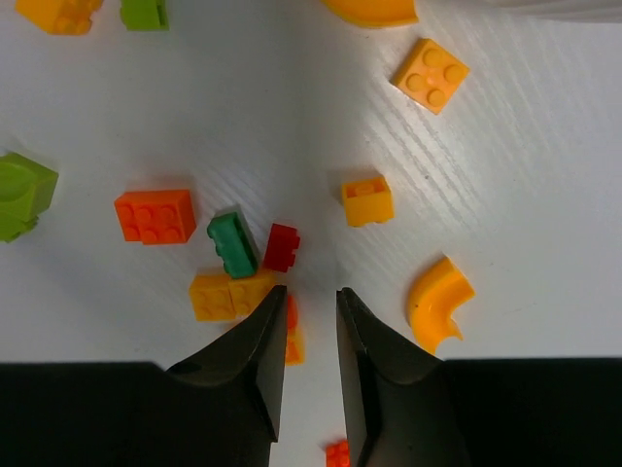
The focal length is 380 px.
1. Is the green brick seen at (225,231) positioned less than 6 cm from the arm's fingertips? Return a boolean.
True
